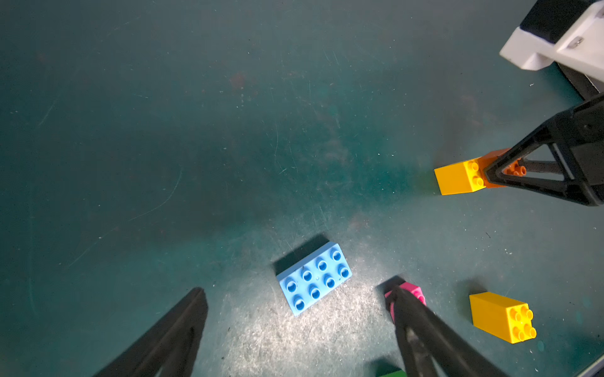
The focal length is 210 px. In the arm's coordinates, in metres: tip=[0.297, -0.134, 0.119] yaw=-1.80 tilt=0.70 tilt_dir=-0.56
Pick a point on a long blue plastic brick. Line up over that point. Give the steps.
Long blue plastic brick: at (321, 271)
Spot straight below the gripper: (269, 263)
Offset right in the picture ≈ 0.042 m
Offset up in the picture ≈ -0.005 m
Picture right, in the arm's axes = (cos(yaw), sin(yaw)) = (cos(-1.80), sin(-1.80)) = (-0.227, -0.974)
Picture up, in the arm's axes = (-sin(yaw), cos(yaw)) = (0.974, -0.227)
Move = offset right * picture right + offset up * picture up = 0.042 * (-0.227, -0.974) + (-0.005) * (0.974, -0.227) = (-0.014, -0.040) m
Target = tip + move = (0.297, -0.134) + (-0.014, -0.040) = (0.283, -0.174) m
Length of the move = sqrt((-0.014)^2 + (-0.040)^2) = 0.042 m
Lined up already (within 0.02 m)? 0.042 >= 0.02, so no
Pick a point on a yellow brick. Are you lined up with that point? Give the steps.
Yellow brick: at (502, 316)
Spot straight below the gripper: (269, 263)
Offset right in the picture ≈ 0.235 m
Offset up in the picture ≈ -0.055 m
Picture right, in the arm's axes = (cos(yaw), sin(yaw)) = (cos(-1.80), sin(-1.80)) = (-0.227, -0.974)
Picture up, in the arm's axes = (-sin(yaw), cos(yaw)) = (0.974, -0.227)
Move = offset right * picture right + offset up * picture up = 0.235 * (-0.227, -0.974) + (-0.055) * (0.974, -0.227) = (-0.107, -0.216) m
Target = tip + move = (0.297, -0.134) + (-0.107, -0.216) = (0.190, -0.350) m
Length of the move = sqrt((-0.107)^2 + (-0.216)^2) = 0.241 m
Lined up (within 0.02 m)? 0.241 >= 0.02, so no
